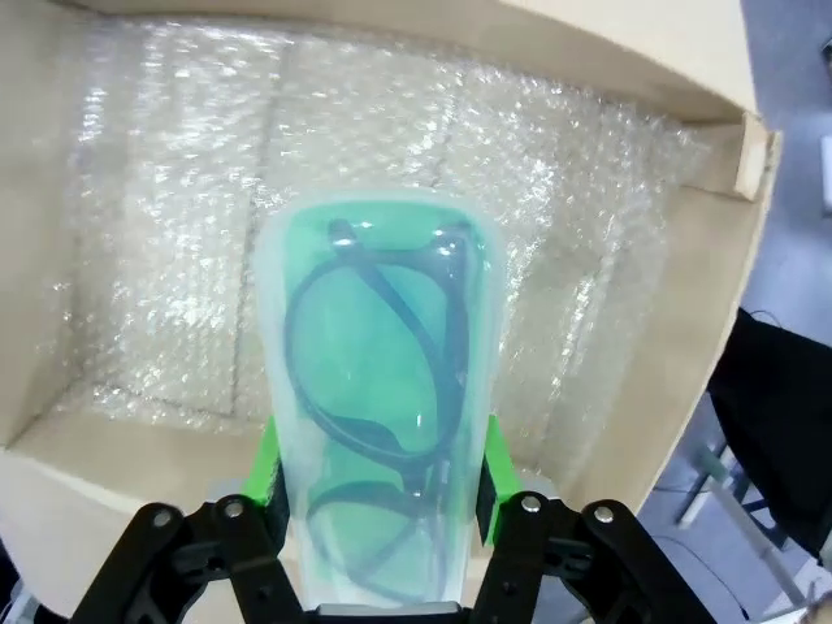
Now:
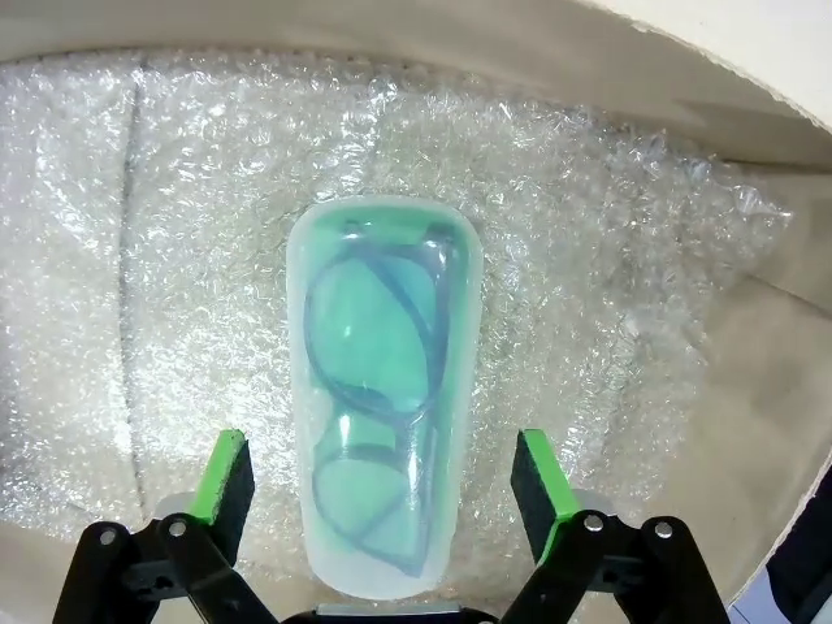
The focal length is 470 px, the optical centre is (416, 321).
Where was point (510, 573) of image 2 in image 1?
[535, 427]
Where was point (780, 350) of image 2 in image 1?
[710, 224]
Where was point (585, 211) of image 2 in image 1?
[585, 150]
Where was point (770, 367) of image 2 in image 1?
[705, 235]
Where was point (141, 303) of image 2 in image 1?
[272, 203]
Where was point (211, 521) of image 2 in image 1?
on the gripper
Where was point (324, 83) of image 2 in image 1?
[428, 59]
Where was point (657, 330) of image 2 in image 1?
[633, 227]
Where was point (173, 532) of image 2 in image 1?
on the gripper
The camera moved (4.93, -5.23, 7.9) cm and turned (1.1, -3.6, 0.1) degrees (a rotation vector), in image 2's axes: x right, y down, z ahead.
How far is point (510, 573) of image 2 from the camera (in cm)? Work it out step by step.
Same point in image 1: (535, 427)
Lens distortion: too large to triangulate
Depth by eye ~ 21.1 cm
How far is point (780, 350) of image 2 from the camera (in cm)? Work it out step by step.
Same point in image 1: (710, 224)
Lens distortion: too large to triangulate
Depth by eye ~ 10.7 cm
